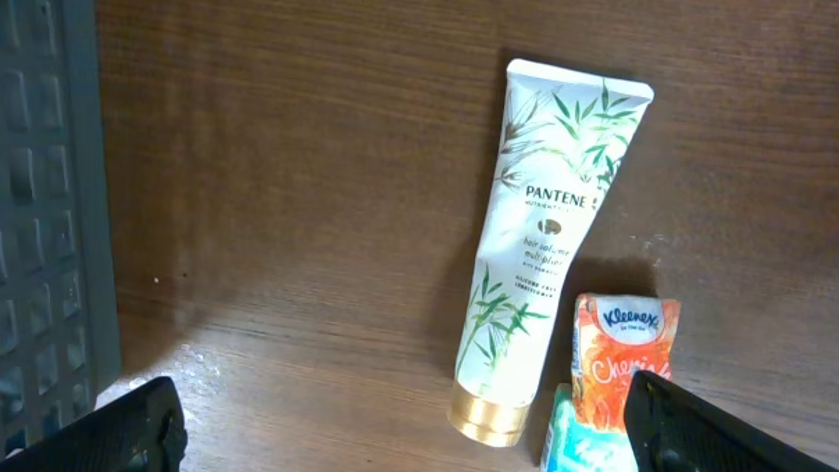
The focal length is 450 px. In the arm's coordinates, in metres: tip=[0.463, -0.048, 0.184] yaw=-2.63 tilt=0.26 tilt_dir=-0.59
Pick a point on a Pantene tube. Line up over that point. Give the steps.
Pantene tube: at (574, 111)
Where the gripper would land: (442, 227)
Offset right in the image ≈ 0.068 m
Offset up in the image ≈ 0.067 m
Image right, in the arm's axes = (cos(yaw), sin(yaw)) = (cos(-2.63), sin(-2.63)) = (-0.872, -0.490)
Image up, in the arm's axes = (-sin(yaw), cos(yaw)) = (0.490, -0.872)
Move = offset right * image right + offset up * image up = 0.068 * (-0.872, -0.490) + 0.067 * (0.490, -0.872) = (-0.026, -0.092) m
New position = tip + move = (0.463, -0.048) + (-0.026, -0.092) = (0.437, -0.140) m
Length of the move = sqrt((-0.026)^2 + (-0.092)^2) = 0.096 m
Lined up already (within 0.02 m)? 0.096 >= 0.02, so no
